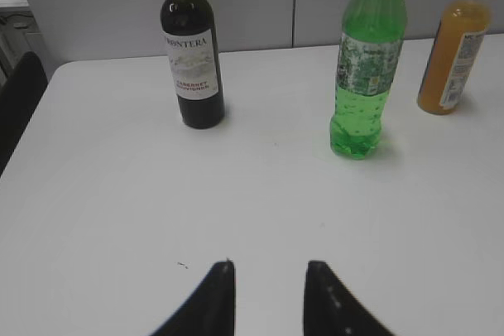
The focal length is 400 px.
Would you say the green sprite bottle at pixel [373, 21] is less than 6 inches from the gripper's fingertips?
nope
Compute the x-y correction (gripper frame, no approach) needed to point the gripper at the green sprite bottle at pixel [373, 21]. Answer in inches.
3.9 right, 3.2 up
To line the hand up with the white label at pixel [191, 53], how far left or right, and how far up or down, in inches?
3.4 left, 2.0 up
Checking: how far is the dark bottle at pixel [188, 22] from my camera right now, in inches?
17.9
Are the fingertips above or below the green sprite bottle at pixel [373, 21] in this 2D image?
below
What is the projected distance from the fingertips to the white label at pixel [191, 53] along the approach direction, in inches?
15.6
